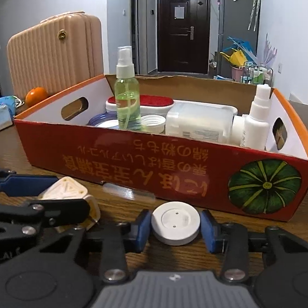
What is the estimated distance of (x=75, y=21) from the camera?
40.1 cm

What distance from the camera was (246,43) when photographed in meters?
2.000

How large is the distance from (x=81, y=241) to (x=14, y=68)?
0.656m

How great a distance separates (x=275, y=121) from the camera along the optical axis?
0.238 metres

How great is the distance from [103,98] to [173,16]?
4.494 metres

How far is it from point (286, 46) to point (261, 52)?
3.047 ft

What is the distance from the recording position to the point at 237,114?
0.322 metres

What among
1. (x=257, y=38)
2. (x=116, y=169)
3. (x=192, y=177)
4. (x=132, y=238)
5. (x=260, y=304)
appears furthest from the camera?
(x=257, y=38)

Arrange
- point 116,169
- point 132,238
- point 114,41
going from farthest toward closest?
point 114,41, point 116,169, point 132,238

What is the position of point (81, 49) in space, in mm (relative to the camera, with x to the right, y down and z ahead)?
(-189, -267, 447)

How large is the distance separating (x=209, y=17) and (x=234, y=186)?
4.643 metres

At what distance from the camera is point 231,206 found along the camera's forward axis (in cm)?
15.8

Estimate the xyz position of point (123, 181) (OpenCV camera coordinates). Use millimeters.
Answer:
(-29, 25, 189)

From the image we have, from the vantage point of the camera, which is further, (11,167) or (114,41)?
(114,41)

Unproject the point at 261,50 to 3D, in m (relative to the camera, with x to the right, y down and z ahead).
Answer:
(1.258, -1.292, 1.997)

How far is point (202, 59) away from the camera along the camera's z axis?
4117 millimetres

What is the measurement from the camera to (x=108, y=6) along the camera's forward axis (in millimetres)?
2137

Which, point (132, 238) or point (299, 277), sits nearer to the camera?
point (299, 277)

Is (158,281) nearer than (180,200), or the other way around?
(158,281)

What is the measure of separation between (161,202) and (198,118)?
118mm

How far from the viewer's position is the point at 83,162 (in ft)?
0.637

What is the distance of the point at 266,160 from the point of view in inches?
4.88

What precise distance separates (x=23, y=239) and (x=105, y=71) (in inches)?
113.66
